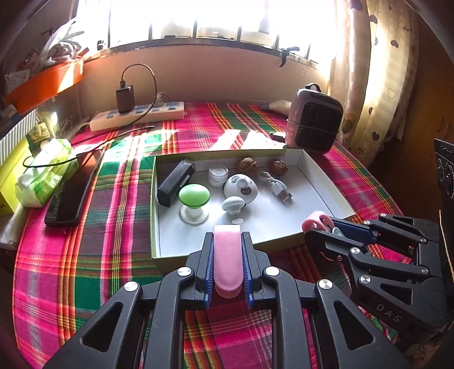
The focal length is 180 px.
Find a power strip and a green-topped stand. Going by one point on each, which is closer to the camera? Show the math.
Power strip: at (172, 110), depth: about 36.4 cm
Green-topped stand: at (194, 196), depth: about 17.8 cm
Compare the depths: 17.8 < 36.4
Closer: green-topped stand
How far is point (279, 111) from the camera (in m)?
0.49
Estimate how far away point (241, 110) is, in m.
0.48
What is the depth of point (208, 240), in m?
0.10
